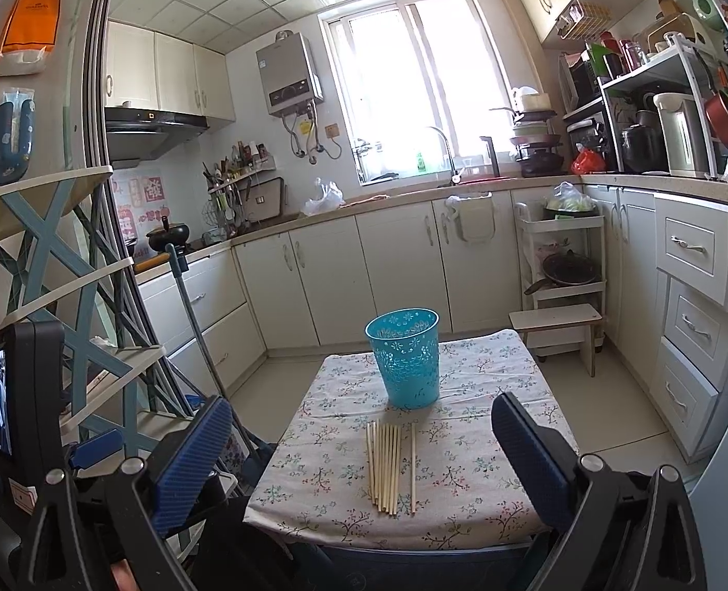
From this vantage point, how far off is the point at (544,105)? 1.32 meters
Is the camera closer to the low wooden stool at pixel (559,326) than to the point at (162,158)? yes
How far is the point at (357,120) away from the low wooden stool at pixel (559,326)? 1.70 meters
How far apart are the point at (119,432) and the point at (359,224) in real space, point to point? 1.43 meters
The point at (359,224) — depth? 1.53 meters
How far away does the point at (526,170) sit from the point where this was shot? 1.57 meters
